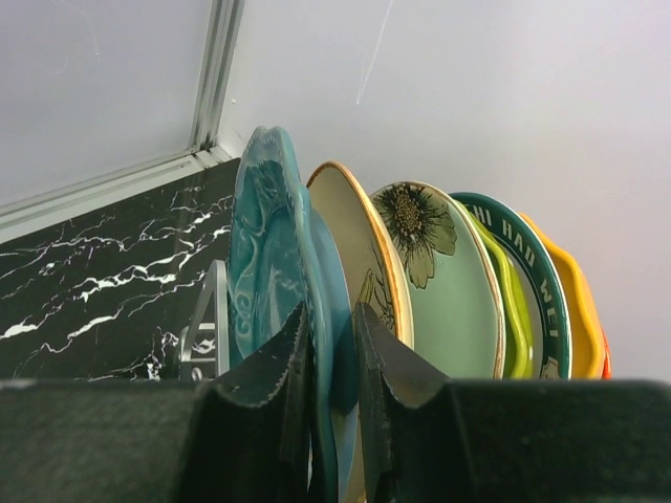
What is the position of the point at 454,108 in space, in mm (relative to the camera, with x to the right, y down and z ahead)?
(126, -162, 448)

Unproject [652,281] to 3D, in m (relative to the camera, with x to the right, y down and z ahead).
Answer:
(0.312, 0.025, 0.404)

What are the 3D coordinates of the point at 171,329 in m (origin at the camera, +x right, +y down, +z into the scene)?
(-0.204, 0.089, 0.495)

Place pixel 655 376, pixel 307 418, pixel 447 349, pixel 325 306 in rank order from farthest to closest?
pixel 655 376
pixel 447 349
pixel 325 306
pixel 307 418

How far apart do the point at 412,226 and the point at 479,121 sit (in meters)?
0.237

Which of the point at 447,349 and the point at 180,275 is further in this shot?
the point at 180,275

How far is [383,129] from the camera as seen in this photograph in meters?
0.514

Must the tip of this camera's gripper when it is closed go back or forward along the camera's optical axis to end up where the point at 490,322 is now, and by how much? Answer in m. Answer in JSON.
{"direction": "forward", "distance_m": 0.046}

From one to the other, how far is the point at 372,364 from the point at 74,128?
604 millimetres

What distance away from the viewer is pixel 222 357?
0.800 ft

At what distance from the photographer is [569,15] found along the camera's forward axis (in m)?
0.350

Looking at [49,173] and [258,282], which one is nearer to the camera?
[258,282]

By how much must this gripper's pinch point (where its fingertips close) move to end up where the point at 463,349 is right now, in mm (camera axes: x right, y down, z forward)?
(64, 27, 56)

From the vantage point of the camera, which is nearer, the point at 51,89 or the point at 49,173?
the point at 51,89

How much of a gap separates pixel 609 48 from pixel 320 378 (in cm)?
39.1

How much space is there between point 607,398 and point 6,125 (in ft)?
2.034

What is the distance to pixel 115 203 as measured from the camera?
1.856 feet

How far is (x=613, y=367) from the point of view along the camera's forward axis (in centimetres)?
47.1

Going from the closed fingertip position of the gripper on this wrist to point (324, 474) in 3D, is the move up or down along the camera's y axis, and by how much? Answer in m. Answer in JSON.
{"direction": "down", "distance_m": 0.036}

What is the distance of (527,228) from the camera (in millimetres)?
228

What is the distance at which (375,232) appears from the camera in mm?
182

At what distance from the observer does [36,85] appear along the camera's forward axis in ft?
1.513

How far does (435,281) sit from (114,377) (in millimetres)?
379

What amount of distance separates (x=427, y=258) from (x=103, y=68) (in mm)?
489

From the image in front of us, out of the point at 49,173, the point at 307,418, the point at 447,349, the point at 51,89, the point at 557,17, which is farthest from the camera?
the point at 49,173

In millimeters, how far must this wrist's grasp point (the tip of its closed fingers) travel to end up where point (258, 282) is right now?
113

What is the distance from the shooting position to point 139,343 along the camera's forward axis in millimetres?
472
